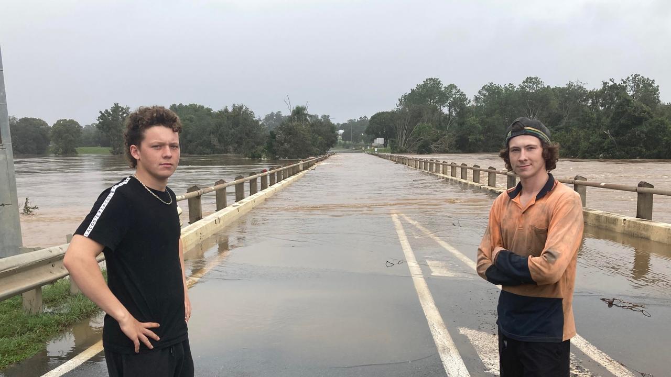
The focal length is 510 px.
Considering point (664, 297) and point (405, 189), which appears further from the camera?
point (405, 189)

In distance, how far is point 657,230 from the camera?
9.18 metres

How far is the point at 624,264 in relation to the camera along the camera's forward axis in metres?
7.65

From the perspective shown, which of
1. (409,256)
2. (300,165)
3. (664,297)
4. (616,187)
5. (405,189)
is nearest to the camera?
(664,297)

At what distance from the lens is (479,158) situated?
7000 cm

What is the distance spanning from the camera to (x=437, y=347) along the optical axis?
4.40 m

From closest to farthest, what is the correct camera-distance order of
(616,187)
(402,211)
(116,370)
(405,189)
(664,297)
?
(116,370) < (664,297) < (616,187) < (402,211) < (405,189)

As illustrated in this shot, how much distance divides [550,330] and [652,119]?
65.1 m

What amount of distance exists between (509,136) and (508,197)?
0.33 metres

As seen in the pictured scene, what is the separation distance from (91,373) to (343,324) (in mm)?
2246

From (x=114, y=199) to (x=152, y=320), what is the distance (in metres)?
0.60

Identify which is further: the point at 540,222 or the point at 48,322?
the point at 48,322

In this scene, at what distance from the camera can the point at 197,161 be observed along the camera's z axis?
73875 millimetres

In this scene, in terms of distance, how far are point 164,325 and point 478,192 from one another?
17.6 m

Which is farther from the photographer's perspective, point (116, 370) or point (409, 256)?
point (409, 256)

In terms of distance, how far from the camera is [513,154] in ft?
8.82

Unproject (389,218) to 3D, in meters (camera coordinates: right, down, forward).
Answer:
(1.33, 0.74, 12.62)

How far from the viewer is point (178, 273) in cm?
256

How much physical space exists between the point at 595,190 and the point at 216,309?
2157cm

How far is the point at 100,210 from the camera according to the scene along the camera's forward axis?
220 centimetres

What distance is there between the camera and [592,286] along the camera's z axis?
6391 millimetres

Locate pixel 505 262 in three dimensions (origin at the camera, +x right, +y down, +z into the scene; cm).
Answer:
(84, 37, 254)

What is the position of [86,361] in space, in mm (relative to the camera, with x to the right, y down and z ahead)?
(-2046, 1421, 4207)
